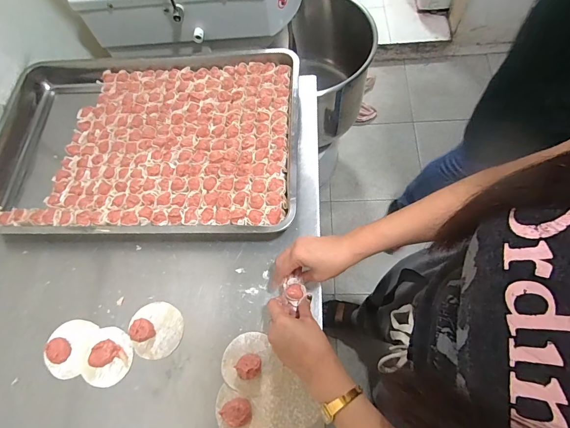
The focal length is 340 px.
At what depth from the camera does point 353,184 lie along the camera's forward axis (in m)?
1.497

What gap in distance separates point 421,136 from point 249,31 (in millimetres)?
1019

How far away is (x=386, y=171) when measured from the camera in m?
1.510

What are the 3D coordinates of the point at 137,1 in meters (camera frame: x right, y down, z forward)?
(-0.328, -0.473, 0.757)

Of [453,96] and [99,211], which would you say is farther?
[453,96]

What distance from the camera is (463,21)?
1.535 meters

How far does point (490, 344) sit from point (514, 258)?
2.07 inches

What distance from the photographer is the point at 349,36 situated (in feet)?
4.009

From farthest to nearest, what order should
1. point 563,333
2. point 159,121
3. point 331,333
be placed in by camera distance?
point 331,333
point 159,121
point 563,333

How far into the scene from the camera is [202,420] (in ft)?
1.555

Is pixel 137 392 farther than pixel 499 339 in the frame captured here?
Yes

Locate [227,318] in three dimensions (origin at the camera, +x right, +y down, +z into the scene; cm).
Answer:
(-8.9, 16.1, 52.4)

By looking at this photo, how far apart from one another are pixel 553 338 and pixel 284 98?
58.0 cm

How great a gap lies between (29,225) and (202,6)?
579 mm

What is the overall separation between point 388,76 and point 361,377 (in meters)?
1.363

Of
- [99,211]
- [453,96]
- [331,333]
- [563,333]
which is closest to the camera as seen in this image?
[563,333]

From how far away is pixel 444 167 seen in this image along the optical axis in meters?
1.037

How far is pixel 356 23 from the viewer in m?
1.172

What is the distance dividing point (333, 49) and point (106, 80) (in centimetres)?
86.3

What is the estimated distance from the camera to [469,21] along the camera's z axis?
1.532m

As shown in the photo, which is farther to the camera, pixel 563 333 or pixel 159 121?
pixel 159 121

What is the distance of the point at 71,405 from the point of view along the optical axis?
49.3cm

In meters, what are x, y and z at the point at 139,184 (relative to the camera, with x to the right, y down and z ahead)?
(-0.259, -0.052, 0.603)
